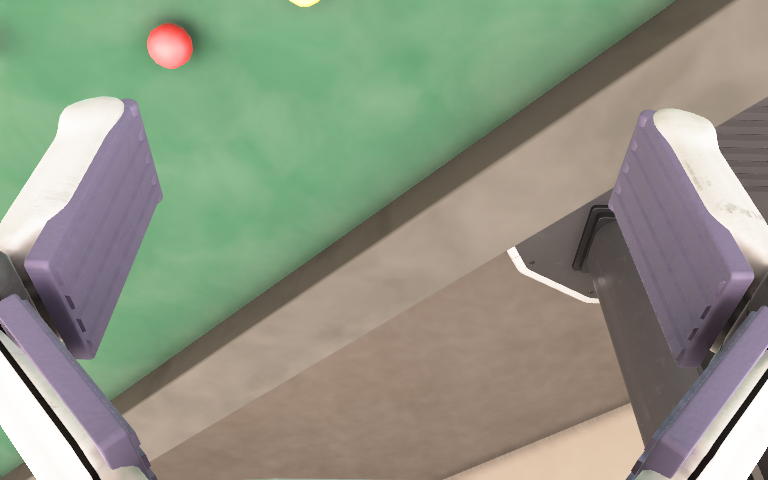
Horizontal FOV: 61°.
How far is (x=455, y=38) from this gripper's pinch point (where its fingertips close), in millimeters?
161

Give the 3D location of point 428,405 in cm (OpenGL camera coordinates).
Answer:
(12.3, -45.9, -182.2)

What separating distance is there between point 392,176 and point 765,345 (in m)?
0.252

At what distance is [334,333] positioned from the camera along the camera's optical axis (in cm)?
38.0

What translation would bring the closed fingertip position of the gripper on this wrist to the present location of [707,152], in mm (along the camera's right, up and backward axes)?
(57, -3, 18)

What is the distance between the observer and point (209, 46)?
28.0cm

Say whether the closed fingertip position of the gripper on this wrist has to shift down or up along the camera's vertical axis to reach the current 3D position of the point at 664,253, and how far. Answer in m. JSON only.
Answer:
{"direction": "down", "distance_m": 0.021}

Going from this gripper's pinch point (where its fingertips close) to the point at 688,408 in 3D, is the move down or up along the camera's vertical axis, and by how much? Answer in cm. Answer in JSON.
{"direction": "down", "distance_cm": 3.9}

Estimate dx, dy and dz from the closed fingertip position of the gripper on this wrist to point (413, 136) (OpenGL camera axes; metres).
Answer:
(0.013, 0.031, -0.178)

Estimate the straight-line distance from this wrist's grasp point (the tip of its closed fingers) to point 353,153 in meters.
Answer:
0.187

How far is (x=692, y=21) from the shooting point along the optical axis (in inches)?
9.92

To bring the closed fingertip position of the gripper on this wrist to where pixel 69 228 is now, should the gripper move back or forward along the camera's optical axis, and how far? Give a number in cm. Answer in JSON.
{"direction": "back", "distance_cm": 3.5}

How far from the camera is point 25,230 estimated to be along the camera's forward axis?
0.098 m

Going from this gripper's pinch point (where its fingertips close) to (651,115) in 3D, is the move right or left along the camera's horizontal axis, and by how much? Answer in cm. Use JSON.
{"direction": "right", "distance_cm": 5.0}

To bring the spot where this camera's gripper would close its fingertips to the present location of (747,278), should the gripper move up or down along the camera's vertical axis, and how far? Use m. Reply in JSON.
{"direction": "down", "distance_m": 0.024}

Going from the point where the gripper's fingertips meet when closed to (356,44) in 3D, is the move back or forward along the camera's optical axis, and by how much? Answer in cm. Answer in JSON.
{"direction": "forward", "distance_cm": 14.5}

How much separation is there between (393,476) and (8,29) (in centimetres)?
204.2

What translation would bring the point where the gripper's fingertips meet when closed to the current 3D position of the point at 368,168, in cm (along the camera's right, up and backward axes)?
(-0.9, 1.7, -19.2)

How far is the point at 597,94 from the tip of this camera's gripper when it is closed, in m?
0.165

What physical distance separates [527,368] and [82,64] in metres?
1.554
